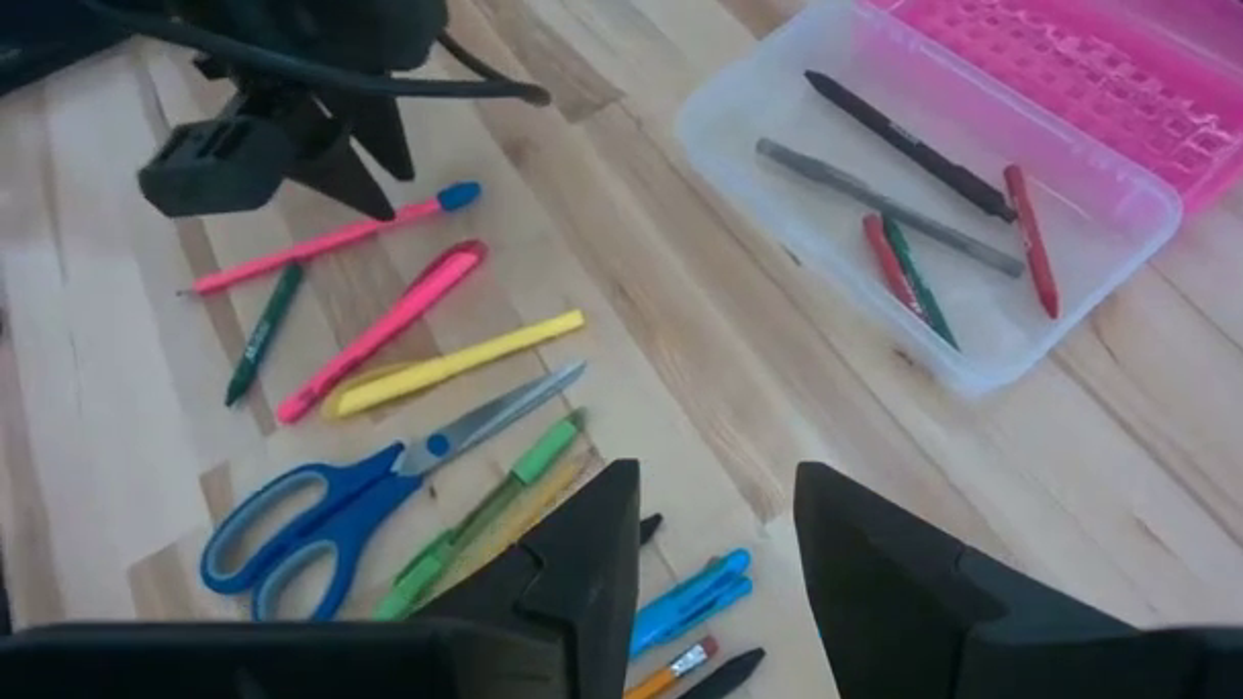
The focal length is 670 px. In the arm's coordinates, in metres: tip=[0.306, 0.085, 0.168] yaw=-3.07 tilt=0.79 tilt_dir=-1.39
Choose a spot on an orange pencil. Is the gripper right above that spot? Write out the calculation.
Orange pencil: pixel (698, 655)
Where the gripper would land: (729, 599)
Error right in the picture ≈ -0.014 m
Error up in the picture ≈ -0.021 m
Picture right, in the arm's axes = (cos(yaw), sin(yaw)) = (cos(-3.07), sin(-3.07)) = (-0.997, -0.072)
Picture up, in the arm's axes = (-sin(yaw), cos(yaw)) = (0.072, -0.997)
Move = error right × picture right + error up × picture up = -0.014 × (-0.997, -0.072) + (-0.021) × (0.072, -0.997) = (0.012, 0.022) m
New position = tip + move = (0.306, 0.085) + (0.012, 0.022) = (0.318, 0.107) m
Length of the move = √(0.012² + 0.022²) = 0.025 m
Lined up (within 0.02 m)? 0.025 ≥ 0.02, so no
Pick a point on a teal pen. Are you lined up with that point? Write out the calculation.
Teal pen: pixel (279, 303)
Where the gripper would land: (729, 599)
Error right in the picture ≈ -0.241 m
Error up in the picture ≈ 0.159 m
Picture right, in the arm's axes = (cos(yaw), sin(yaw)) = (cos(-3.07), sin(-3.07)) = (-0.997, -0.072)
Picture up, in the arm's axes = (-sin(yaw), cos(yaw)) = (0.072, -0.997)
Move = error right × picture right + error up × picture up = -0.241 × (-0.997, -0.072) + 0.159 × (0.072, -0.997) = (0.252, -0.141) m
New position = tip + move = (0.306, 0.085) + (0.252, -0.141) = (0.558, -0.056) m
Length of the move = √(0.252² + (-0.141)²) = 0.289 m
Lined up (within 0.02 m)? 0.289 ≥ 0.02, so no
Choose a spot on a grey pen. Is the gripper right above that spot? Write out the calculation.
Grey pen: pixel (814, 170)
Where the gripper would land: (729, 599)
Error right in the picture ≈ 0.056 m
Error up in the picture ≈ 0.221 m
Picture right, in the arm's axes = (cos(yaw), sin(yaw)) = (cos(-3.07), sin(-3.07)) = (-0.997, -0.072)
Picture up, in the arm's axes = (-sin(yaw), cos(yaw)) = (0.072, -0.997)
Move = error right × picture right + error up × picture up = 0.056 × (-0.997, -0.072) + 0.221 × (0.072, -0.997) = (-0.040, -0.224) m
New position = tip + move = (0.306, 0.085) + (-0.040, -0.224) = (0.266, -0.139) m
Length of the move = √((-0.040)² + (-0.224)²) = 0.228 m
Lined up (within 0.02 m)? 0.228 ≥ 0.02, so no
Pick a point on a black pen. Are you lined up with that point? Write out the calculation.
Black pen: pixel (961, 180)
Where the gripper would land: (729, 599)
Error right in the picture ≈ 0.129 m
Error up in the picture ≈ 0.203 m
Picture right, in the arm's axes = (cos(yaw), sin(yaw)) = (cos(-3.07), sin(-3.07)) = (-0.997, -0.072)
Picture up, in the arm's axes = (-sin(yaw), cos(yaw)) = (0.072, -0.997)
Move = error right × picture right + error up × picture up = 0.129 × (-0.997, -0.072) + 0.203 × (0.072, -0.997) = (-0.114, -0.212) m
New position = tip + move = (0.306, 0.085) + (-0.114, -0.212) = (0.192, -0.127) m
Length of the move = √((-0.114)² + (-0.212)²) = 0.241 m
Lined up (within 0.02 m)? 0.241 ≥ 0.02, so no
